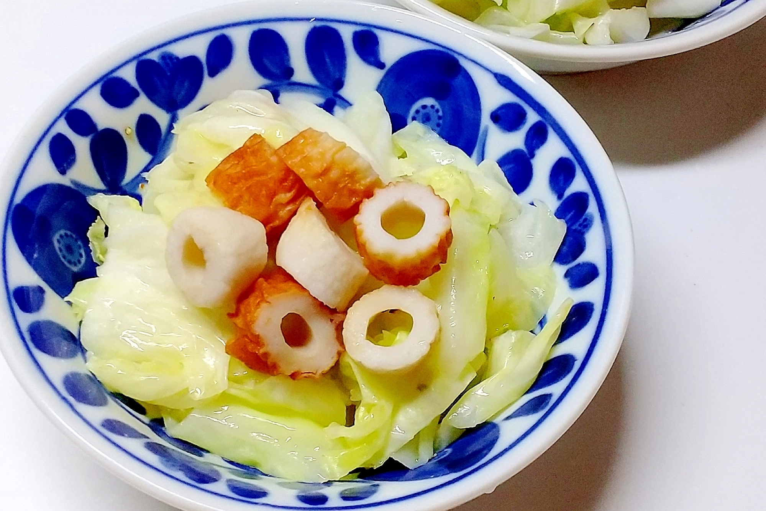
How far does the camera sit from the white fish cake piece at [320, 258], in millimetres? Number only.
Answer: 272
How far does the camera sit from the steamed cabbage at [347, 395], in millimetres? Number only.
Answer: 289
How far does the camera sit from the chikuwa slice at [286, 329], in millimetres? Number only.
Answer: 282
How far does the camera sit from pixel [62, 278], in millimetres? Number only.
Answer: 290
How far does the camera sit from pixel [646, 239], in millimetres? Number only.
Answer: 345
How far does the camera sit from pixel [143, 104], in millimetres? Number only.
Answer: 319
what depth is pixel [376, 97] at
(in millimetres) Number only.
Answer: 333
